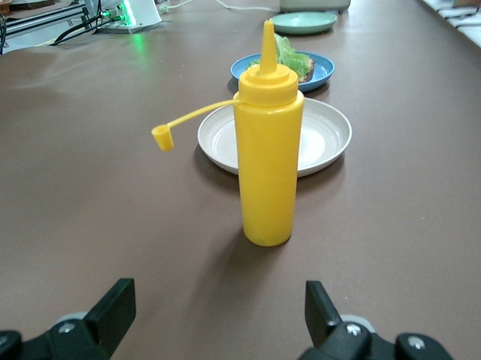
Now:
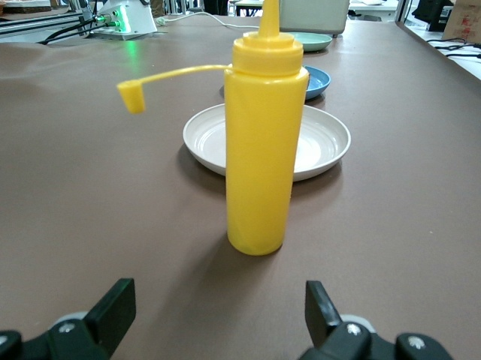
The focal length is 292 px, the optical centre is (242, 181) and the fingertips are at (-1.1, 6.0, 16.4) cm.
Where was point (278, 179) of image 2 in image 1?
[283, 186]
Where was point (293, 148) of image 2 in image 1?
[295, 160]
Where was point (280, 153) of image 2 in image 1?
[284, 167]
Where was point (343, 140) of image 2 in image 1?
[345, 134]
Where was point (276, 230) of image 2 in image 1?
[284, 226]
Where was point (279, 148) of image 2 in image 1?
[283, 162]
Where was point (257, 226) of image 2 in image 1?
[268, 224]
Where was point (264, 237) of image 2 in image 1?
[275, 232]
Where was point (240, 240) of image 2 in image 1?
[254, 234]
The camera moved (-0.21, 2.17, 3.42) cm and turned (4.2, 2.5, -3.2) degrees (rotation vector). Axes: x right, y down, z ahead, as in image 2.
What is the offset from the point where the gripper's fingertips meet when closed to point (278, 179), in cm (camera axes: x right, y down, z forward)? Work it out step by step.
Same point in image 1: (283, 186)
Lens distortion: small
With the camera's turn undone = (283, 186) rotated by (-4.2, -2.5, 3.2) degrees = (269, 209)
Disparity in y = 209 − 179 = 30 px
Pixels from centre = 209 − 181 = 28 px
Depth = (focal length × move down − pixels from centre × move ahead) / disparity = (292 × 2.17 − 28 × 3.42) / 30 = (633.64 − 95.76) / 30 = 537.88 / 30 = 17.9 cm
Right of the camera = (x − centre x) × depth / focal length = (278 − 242) × 17.9 / 292 = 2.2 cm
Down from the camera = (y − centre y) × depth / focal length = (179 − 181) × 17.9 / 292 = -0.1 cm
From the fingertips = (right, down, depth) − fingertips = (2.2, -0.1, 17.9) − (-1.1, 6.0, 16.4) = (3.3, -6.1, 1.5) cm
Is that point where the fingertips would close? no
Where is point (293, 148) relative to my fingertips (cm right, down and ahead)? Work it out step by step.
Same point in image 1: (295, 160)
Lens distortion: small
With the camera's turn undone = (295, 160) rotated by (-4.2, -2.5, 3.2) degrees = (282, 184)
Disparity in y = 184 − 148 = 36 px
Pixels from centre = 184 − 181 = 3 px
Depth = (focal length × move down − pixels from centre × move ahead) / disparity = (292 × 2.17 − 3 × 3.42) / 36 = (633.64 − 10.26) / 36 = 623.38 / 36 = 17.3 cm
Right of the camera = (x − centre x) × depth / focal length = (293 − 242) × 17.3 / 292 = 3.0 cm
Down from the camera = (y − centre y) × depth / focal length = (148 − 181) × 17.3 / 292 = -2.0 cm
From the fingertips = (right, down, depth) − fingertips = (3.0, -2.0, 17.3) − (-1.1, 6.0, 16.4) = (4.1, -8.0, 0.9) cm
Is that point where the fingertips would close? no
